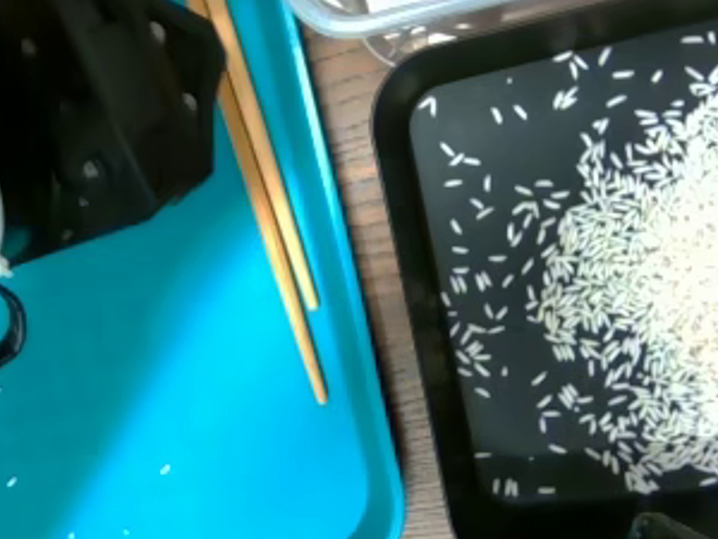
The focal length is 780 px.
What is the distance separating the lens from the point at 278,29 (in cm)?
29.2

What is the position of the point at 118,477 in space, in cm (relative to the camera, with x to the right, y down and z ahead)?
(-10.7, 9.3, 33.4)

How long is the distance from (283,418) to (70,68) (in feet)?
0.60

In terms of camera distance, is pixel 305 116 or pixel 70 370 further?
pixel 70 370

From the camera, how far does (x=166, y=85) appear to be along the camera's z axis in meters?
0.20

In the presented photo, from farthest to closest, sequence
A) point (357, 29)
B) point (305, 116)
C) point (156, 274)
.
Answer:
1. point (156, 274)
2. point (305, 116)
3. point (357, 29)

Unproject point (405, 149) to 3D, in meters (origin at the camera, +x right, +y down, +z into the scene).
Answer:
(0.016, -0.045, 0.297)

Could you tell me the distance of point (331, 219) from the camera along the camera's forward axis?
0.29 metres

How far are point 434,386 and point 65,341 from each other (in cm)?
15.8

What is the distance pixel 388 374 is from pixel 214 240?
0.09m

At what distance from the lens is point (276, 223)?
30.5 centimetres

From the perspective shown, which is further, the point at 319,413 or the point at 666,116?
the point at 319,413

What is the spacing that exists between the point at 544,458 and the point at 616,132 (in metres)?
0.12

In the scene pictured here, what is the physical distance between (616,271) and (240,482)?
17.0 cm

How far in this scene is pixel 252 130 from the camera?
0.30 meters

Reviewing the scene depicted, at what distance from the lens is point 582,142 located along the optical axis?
0.29m

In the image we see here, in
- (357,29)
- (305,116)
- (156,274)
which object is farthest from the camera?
(156,274)

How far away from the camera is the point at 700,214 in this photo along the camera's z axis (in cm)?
28.6

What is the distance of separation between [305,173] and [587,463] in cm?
15.2

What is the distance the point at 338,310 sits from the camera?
307 mm

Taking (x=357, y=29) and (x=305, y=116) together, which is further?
(x=305, y=116)

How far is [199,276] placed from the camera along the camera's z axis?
12.37 inches

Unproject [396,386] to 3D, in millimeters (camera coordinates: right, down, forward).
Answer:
(13, 46, 311)
